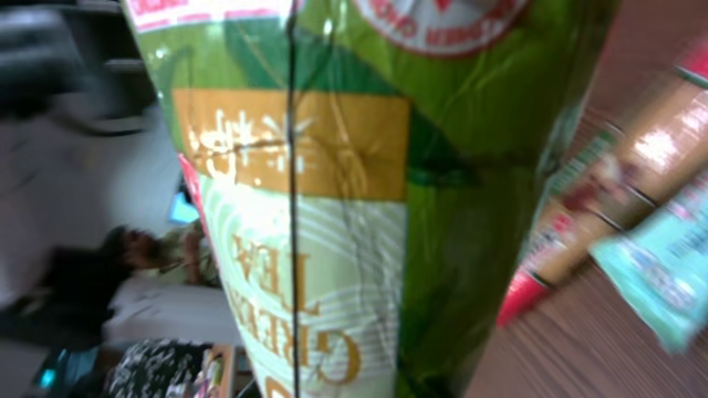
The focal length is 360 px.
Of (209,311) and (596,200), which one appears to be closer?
(596,200)

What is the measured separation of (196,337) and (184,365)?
105.55 inches

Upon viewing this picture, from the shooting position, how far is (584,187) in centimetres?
29.5

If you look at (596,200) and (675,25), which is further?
(675,25)

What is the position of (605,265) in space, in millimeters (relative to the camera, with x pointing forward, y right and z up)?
(272, 195, -53)

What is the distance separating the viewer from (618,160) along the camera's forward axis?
0.277 m

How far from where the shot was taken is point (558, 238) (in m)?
0.303

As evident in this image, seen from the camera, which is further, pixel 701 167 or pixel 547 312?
pixel 547 312

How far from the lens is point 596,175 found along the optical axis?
0.289 m

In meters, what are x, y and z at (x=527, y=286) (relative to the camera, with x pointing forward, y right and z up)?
(0.328, 0.162, -0.083)

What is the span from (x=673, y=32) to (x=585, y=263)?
213mm

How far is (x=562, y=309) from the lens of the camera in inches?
12.54

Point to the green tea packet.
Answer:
(333,222)

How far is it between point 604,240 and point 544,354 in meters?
0.118

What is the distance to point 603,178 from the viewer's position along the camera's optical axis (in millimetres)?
283

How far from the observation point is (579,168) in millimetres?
307

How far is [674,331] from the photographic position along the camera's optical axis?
224 mm
